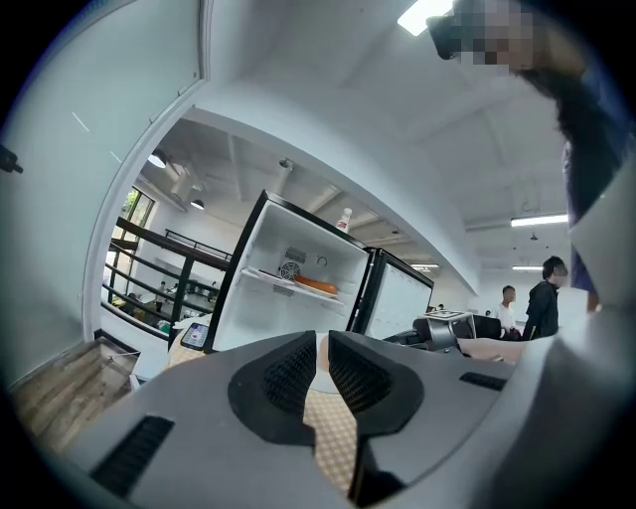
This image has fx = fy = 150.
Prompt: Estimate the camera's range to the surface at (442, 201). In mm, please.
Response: I'd say 2363mm.

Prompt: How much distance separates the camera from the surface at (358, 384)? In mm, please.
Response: I'd estimate 69mm.

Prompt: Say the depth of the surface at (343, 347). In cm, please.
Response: About 8.7cm from the camera.

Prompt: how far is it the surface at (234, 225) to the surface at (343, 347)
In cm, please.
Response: Around 555.4cm.

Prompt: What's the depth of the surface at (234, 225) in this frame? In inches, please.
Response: The surface at (234, 225) sits about 183.7in away.

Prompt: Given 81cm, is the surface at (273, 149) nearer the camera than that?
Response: Nope

